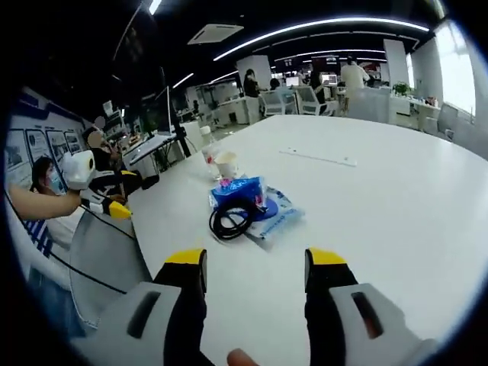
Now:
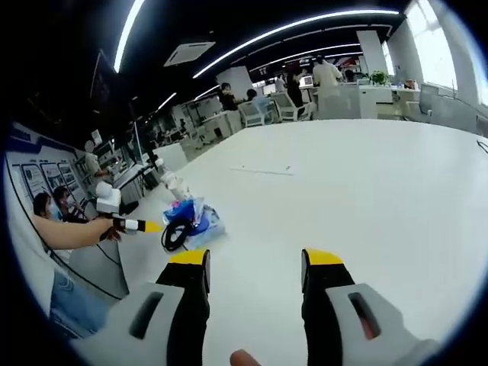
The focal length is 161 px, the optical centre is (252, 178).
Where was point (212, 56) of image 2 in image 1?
[236, 40]
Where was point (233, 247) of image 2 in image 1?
[317, 235]
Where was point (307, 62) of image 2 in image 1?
[334, 60]
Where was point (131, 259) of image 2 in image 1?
[158, 248]
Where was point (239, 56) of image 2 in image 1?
[263, 44]
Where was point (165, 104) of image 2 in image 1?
[181, 83]
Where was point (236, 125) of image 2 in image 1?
[254, 112]
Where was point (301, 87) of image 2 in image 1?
[324, 84]
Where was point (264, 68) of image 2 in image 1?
[290, 60]
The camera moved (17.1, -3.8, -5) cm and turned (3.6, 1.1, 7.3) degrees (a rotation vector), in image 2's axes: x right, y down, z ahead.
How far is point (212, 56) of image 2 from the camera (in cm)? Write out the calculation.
Match in image 1: (236, 40)
Lens distortion: too large to triangulate
Depth ≈ 348.5 cm
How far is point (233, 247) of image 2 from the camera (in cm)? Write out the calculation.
Match in image 1: (317, 235)
Lens distortion: too large to triangulate
Depth ≈ 31.6 cm
